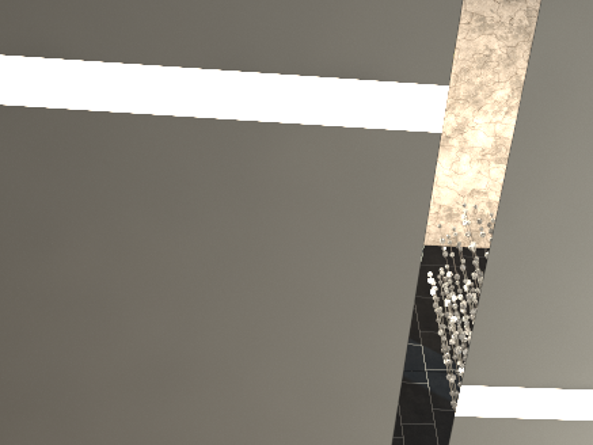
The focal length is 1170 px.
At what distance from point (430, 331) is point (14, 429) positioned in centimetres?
210

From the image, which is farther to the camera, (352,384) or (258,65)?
(352,384)

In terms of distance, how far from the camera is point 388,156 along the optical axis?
507 cm

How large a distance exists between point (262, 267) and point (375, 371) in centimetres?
79

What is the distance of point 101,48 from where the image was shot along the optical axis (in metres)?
4.81

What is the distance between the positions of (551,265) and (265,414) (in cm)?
156

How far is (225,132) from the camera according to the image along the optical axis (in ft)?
16.4

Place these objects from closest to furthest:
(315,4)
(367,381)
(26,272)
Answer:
1. (315,4)
2. (26,272)
3. (367,381)

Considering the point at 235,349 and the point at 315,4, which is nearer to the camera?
the point at 315,4

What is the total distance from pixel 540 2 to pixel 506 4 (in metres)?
0.13

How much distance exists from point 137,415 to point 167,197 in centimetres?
122

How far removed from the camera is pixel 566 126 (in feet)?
16.5

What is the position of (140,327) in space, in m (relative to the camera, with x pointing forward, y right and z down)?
(5.49, -0.72, 0.48)

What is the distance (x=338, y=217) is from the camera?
5216 millimetres

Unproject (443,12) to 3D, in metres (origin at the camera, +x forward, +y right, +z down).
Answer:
(4.77, 0.56, -0.76)

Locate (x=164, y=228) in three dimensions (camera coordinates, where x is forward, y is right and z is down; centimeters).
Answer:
(522, -56, 4)

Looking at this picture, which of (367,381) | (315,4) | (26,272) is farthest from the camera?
(367,381)

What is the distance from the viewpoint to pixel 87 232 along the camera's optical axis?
5226 millimetres

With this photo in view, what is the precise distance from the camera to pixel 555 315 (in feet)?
18.1

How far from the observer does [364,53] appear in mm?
4840

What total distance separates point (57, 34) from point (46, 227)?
834 mm

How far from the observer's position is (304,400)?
5749 mm

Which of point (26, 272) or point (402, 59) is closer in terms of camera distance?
point (402, 59)
